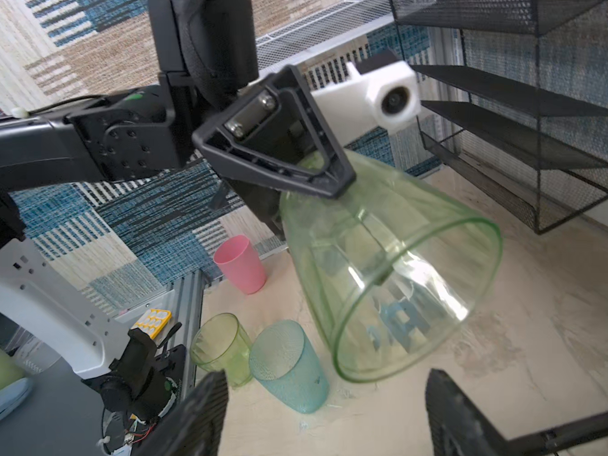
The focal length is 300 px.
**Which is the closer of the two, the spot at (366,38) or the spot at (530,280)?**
It looks like the spot at (530,280) is nearer.

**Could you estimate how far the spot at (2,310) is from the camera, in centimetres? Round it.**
Close to 37 cm.

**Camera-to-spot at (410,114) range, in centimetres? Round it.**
22 cm, roughly.

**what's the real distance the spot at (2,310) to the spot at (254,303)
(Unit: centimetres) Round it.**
That's roughly 37 cm.

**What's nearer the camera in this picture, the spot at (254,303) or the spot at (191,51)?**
I'd say the spot at (191,51).

